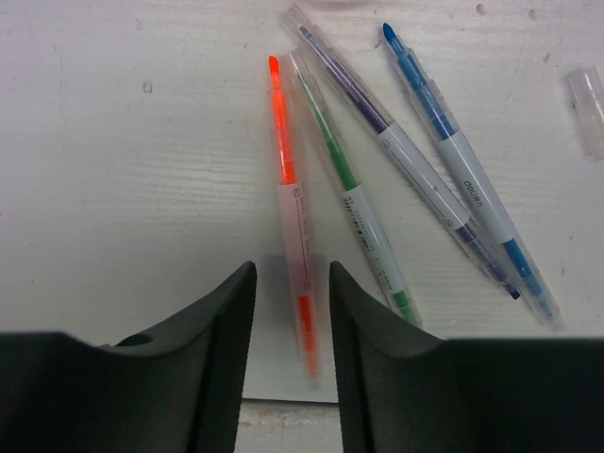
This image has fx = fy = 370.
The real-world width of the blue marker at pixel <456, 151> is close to 0.01m.
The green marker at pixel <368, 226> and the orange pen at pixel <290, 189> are 0.04m apart.
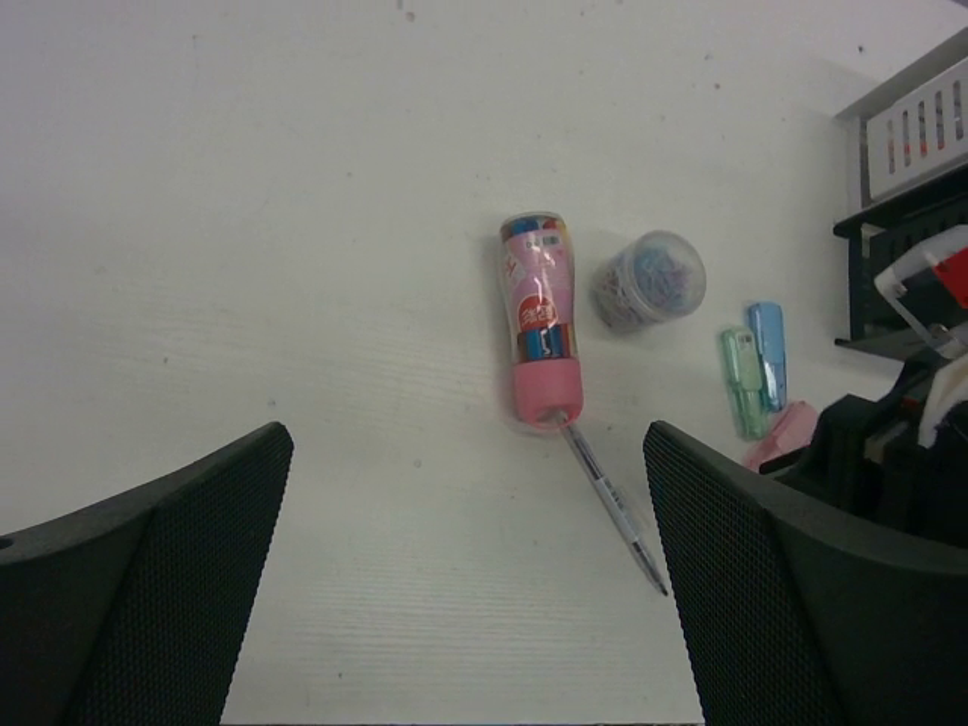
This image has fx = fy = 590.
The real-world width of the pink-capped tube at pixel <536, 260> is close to 0.04m.
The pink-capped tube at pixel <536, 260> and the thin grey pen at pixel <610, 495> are 0.16m apart.
